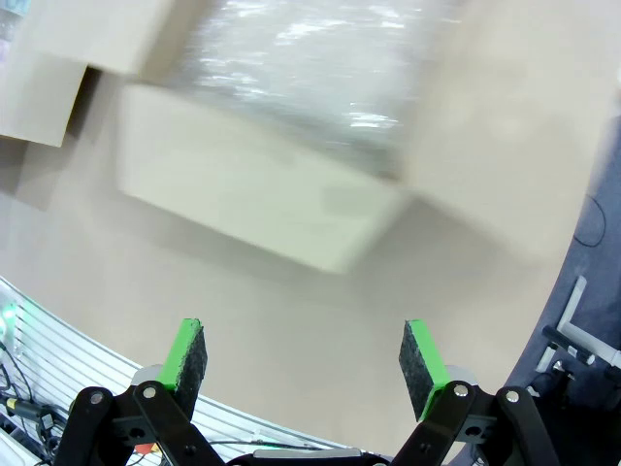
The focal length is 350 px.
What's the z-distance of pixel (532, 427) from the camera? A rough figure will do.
About 74 mm.

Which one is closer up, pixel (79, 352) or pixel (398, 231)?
Pixel (398, 231).

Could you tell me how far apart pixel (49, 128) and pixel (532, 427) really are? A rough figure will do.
About 506 mm.

